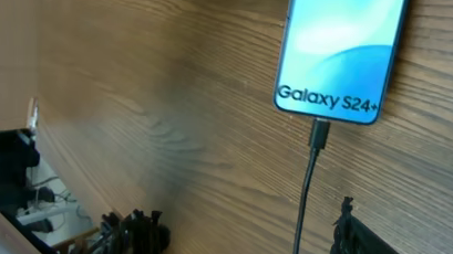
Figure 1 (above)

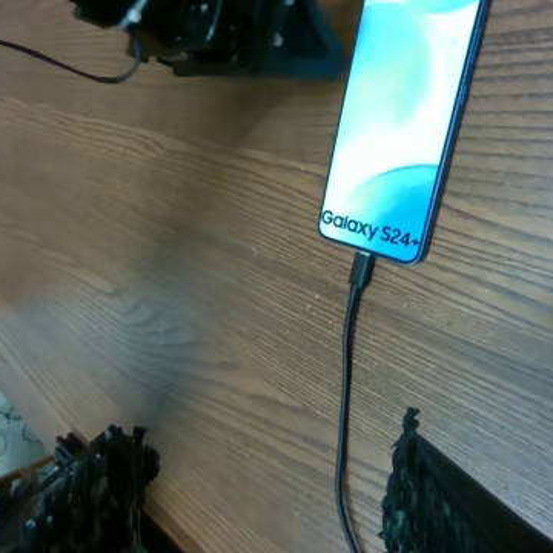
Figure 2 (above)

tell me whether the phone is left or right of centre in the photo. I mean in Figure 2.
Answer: right
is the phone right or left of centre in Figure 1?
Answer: right
